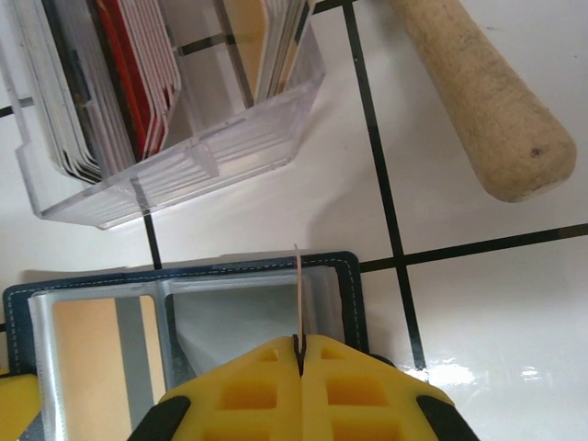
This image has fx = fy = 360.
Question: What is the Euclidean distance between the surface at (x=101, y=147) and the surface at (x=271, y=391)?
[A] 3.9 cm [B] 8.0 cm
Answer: [B]

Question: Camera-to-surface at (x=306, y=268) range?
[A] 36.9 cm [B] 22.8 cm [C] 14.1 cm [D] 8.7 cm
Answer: [C]

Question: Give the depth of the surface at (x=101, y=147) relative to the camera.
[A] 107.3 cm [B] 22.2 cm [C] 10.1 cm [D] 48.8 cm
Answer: [C]

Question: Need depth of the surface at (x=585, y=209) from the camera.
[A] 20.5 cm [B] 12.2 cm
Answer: [B]

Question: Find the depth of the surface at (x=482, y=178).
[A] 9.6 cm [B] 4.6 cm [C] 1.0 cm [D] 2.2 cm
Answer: [A]

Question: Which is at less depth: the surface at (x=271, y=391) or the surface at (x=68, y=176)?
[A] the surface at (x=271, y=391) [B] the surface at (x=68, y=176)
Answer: [A]

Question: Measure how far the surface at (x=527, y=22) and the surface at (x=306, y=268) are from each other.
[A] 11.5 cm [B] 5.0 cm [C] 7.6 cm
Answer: [A]

